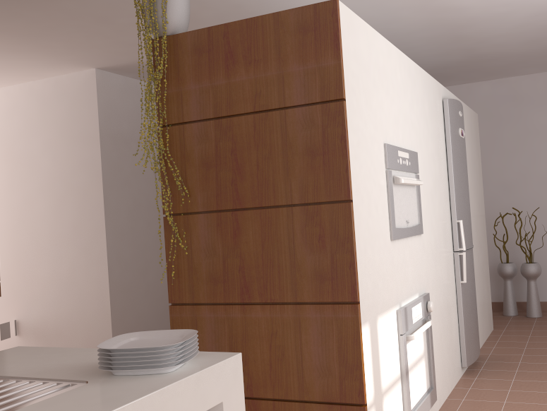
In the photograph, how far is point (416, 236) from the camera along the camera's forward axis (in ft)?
10.9

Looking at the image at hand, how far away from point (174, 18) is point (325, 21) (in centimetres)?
73

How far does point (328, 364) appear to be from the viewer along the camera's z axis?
2491mm

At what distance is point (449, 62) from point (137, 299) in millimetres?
3556

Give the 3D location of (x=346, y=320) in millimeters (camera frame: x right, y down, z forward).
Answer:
(287, 452, 2456)

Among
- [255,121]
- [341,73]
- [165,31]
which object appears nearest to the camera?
[341,73]

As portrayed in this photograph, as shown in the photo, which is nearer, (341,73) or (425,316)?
(341,73)

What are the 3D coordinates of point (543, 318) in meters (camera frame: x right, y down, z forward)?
(2.67, 1.11, 6.06)

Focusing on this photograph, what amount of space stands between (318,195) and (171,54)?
0.95 meters

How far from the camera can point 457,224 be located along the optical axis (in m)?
4.22

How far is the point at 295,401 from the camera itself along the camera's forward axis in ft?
8.44

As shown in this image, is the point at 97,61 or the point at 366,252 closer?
the point at 366,252

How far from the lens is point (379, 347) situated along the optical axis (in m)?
2.63

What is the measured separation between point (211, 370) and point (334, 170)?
1.15m

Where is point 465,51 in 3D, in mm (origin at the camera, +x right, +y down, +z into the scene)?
(1669, -1341, 5379)

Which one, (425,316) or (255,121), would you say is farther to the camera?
(425,316)

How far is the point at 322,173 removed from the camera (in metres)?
2.49

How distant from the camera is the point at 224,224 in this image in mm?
2704

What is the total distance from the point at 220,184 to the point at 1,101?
3.84m

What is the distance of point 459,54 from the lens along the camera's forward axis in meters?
5.46

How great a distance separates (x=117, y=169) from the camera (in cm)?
540

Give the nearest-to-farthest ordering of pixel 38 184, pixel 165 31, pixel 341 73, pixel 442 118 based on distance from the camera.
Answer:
pixel 341 73 → pixel 165 31 → pixel 442 118 → pixel 38 184

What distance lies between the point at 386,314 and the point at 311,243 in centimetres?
53
